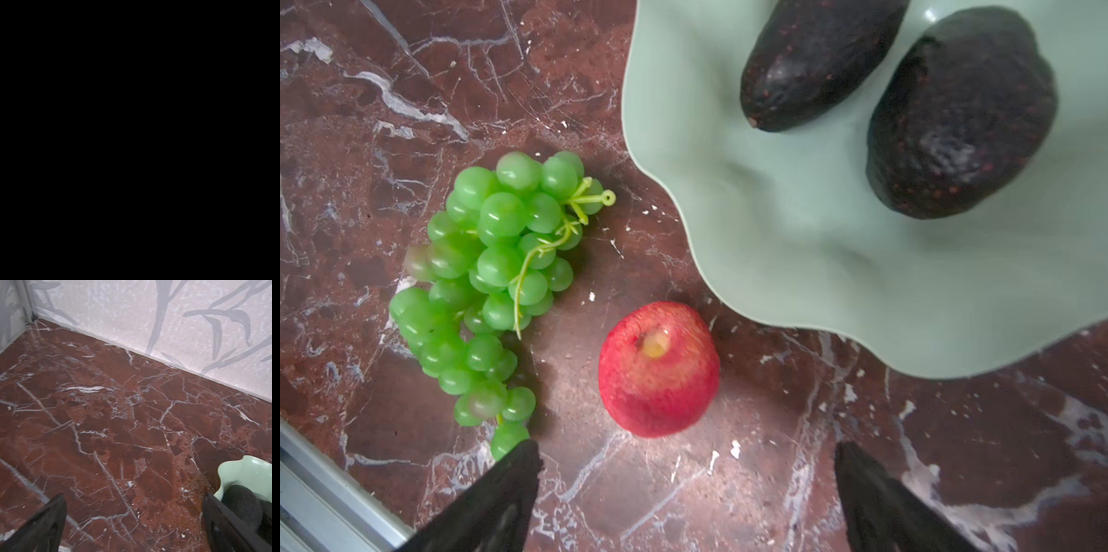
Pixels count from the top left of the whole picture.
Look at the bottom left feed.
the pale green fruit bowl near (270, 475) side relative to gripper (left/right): right
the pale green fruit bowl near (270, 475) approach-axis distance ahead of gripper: 0.162m
